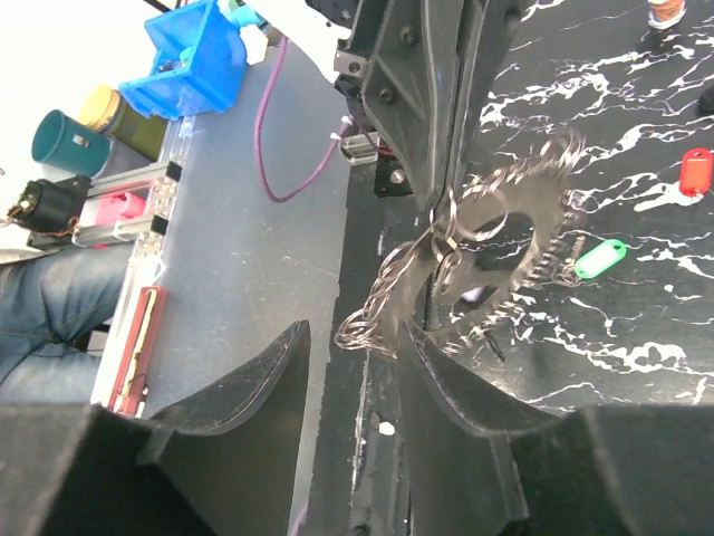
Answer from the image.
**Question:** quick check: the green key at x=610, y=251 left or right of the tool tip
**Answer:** Right.

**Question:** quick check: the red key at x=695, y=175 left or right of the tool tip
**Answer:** Right.

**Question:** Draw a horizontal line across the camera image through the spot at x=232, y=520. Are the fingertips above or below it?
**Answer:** Above.

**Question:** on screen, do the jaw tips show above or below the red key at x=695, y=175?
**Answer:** Below.

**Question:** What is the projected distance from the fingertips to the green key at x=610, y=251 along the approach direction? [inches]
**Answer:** 7.9 inches.

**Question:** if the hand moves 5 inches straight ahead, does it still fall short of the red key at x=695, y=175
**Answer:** Yes.

